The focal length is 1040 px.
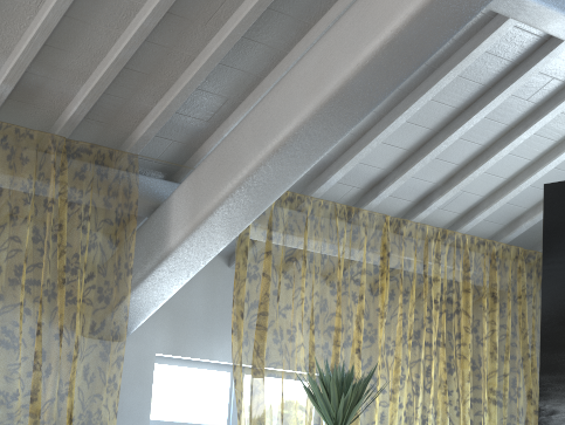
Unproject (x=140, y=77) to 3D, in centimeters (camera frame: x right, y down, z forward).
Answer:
(-71, -67, 514)

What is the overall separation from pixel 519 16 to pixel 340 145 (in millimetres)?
1376

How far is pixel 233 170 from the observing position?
16.8ft

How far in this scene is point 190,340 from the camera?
655cm

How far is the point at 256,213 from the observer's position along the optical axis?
535 centimetres

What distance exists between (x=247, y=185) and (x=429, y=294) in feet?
29.7

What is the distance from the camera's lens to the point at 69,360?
34.0ft

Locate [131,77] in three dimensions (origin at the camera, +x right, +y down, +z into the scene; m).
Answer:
(-0.75, -0.67, 5.13)

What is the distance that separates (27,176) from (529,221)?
17.6 feet

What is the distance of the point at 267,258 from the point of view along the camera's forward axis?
16670 mm

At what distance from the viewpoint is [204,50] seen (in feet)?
16.6

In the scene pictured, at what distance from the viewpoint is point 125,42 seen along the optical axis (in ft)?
15.8

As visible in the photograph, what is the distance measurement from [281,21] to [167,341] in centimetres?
232

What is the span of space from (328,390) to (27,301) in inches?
250

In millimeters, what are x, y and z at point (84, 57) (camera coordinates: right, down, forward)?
(-948, -743, 4925)

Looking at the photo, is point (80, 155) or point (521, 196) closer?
point (521, 196)

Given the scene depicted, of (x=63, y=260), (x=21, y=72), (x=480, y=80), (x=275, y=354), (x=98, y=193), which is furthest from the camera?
(x=63, y=260)

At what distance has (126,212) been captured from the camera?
10.8 metres

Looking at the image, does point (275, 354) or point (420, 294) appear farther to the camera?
point (420, 294)

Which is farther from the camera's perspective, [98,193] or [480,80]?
[98,193]

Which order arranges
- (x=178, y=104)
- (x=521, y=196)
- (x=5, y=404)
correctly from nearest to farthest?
1. (x=178, y=104)
2. (x=521, y=196)
3. (x=5, y=404)

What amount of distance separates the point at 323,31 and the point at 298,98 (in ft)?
1.51

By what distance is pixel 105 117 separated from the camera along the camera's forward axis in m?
5.33
